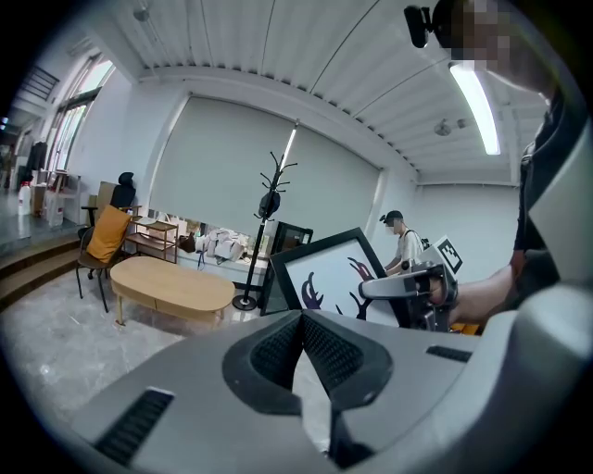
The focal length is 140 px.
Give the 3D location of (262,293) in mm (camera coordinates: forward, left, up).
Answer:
(1478, 396, -607)

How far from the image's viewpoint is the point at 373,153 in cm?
199.8

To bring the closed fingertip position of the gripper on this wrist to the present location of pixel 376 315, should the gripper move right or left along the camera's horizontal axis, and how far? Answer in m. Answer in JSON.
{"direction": "right", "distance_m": 0.107}

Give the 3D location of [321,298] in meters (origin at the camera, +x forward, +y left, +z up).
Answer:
(0.171, -0.029, -0.077)

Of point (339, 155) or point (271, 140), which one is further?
point (339, 155)

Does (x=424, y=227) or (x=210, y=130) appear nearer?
(x=210, y=130)

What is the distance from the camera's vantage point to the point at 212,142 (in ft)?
4.89

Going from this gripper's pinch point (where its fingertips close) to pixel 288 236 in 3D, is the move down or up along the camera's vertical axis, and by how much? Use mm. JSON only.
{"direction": "up", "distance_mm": 75}

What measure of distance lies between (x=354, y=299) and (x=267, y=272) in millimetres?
1392

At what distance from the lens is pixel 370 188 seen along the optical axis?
2.30 m

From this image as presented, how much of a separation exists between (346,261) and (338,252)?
17mm

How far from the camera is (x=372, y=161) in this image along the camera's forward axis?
219.3cm

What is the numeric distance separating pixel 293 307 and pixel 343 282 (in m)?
0.07

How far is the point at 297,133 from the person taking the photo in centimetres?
178.0

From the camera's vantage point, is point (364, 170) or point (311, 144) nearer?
point (311, 144)

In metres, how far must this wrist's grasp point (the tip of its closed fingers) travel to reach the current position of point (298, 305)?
0.06

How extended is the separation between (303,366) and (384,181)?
2.94m

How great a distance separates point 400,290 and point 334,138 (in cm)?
245.7

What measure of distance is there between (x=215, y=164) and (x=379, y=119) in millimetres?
2388

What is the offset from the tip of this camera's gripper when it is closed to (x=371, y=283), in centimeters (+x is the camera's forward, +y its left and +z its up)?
(6.6, -9.2, -0.9)

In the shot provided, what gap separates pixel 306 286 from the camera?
0.17 m

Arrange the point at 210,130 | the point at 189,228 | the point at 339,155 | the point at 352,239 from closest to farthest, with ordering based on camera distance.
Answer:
the point at 352,239 < the point at 210,130 < the point at 189,228 < the point at 339,155

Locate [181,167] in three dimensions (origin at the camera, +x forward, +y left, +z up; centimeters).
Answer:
(143.3, 157.2, 96.7)

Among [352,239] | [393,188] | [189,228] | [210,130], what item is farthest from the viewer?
[393,188]

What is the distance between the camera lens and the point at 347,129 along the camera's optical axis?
1.71m

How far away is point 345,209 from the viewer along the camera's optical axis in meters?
2.22

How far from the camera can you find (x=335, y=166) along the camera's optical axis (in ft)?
6.68
